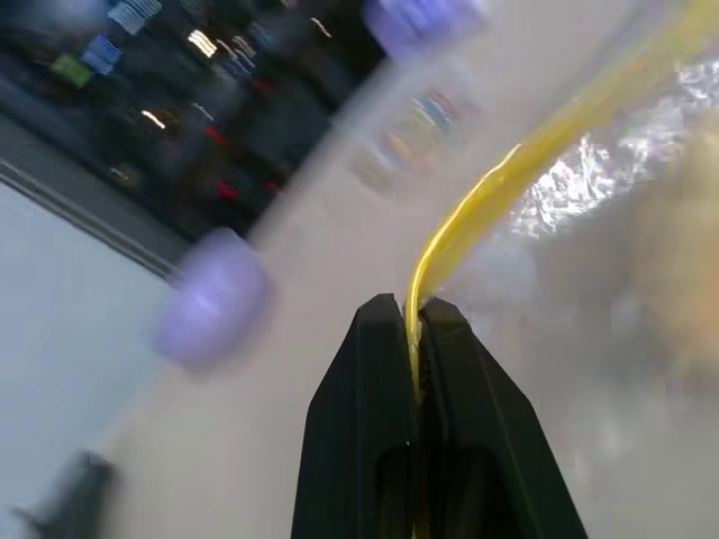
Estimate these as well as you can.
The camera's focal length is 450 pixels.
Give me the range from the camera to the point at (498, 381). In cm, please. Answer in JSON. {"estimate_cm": 6.7}
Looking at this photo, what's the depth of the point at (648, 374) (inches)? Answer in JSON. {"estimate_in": 6.2}
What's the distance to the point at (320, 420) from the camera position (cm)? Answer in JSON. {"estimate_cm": 6.3}
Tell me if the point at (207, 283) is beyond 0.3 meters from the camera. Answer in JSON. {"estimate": true}
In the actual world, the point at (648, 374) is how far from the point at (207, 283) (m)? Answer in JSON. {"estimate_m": 0.333}
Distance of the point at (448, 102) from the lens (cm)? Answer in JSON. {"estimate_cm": 36.6}
